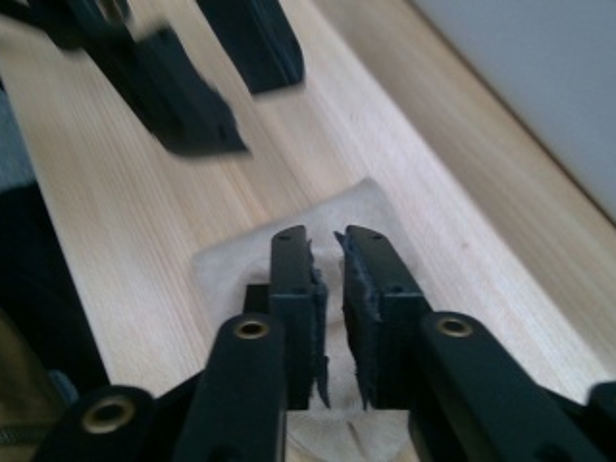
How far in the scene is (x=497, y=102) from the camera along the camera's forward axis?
0.698 ft

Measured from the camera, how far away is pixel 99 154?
204 mm

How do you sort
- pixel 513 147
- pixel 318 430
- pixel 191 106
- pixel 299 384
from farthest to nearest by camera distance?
pixel 513 147 → pixel 318 430 → pixel 191 106 → pixel 299 384

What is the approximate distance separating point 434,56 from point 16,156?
1.056 meters

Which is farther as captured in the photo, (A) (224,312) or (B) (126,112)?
(B) (126,112)

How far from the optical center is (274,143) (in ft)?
0.676

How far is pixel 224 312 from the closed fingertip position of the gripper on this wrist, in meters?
0.080

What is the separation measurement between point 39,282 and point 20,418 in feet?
0.329

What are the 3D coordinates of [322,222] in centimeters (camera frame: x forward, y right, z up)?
(19.0, 0.6, 0.4)

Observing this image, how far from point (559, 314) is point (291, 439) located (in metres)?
0.120

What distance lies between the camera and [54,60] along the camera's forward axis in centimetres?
22.6

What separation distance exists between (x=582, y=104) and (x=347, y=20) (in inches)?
5.02

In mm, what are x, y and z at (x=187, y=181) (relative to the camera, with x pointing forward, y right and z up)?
(199, -58, 24)

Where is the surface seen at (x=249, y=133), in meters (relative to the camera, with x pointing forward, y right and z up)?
(0.208, -0.030, 0.049)

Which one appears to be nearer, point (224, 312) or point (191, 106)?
point (191, 106)

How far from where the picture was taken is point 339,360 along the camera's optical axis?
0.550ft

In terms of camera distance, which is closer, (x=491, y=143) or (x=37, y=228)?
(x=491, y=143)

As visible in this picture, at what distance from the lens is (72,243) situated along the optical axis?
0.188m

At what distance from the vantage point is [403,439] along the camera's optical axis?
0.159 m

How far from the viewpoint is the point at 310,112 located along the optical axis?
21.2 cm

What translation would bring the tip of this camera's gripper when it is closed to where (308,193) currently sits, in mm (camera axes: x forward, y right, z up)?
(84, -4, 24)

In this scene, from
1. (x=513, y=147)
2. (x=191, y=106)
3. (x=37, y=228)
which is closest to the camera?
(x=191, y=106)

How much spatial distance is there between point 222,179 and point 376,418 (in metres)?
0.124

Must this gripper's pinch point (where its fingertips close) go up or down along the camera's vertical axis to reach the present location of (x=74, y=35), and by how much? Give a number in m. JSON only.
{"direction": "up", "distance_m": 0.048}

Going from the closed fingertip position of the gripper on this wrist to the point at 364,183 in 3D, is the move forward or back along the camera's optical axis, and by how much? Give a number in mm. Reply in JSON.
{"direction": "forward", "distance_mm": 85}

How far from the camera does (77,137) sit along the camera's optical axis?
0.208 meters

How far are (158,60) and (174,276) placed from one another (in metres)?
0.108
